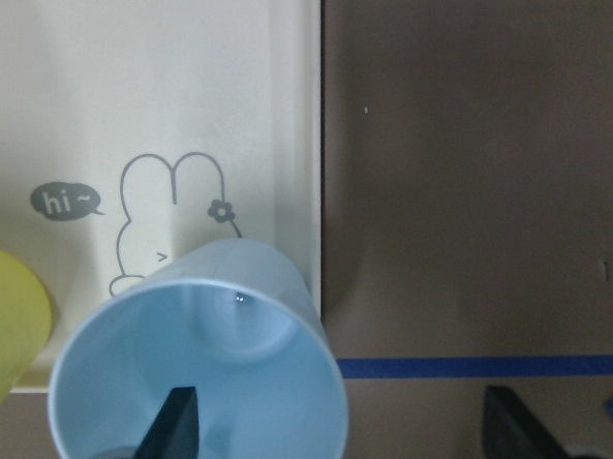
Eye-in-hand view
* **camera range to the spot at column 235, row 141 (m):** 0.190
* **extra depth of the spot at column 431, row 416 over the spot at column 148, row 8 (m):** 0.041
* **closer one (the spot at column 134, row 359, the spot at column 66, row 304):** spot at column 134, row 359
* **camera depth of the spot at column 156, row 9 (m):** 0.179
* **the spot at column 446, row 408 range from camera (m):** 0.218
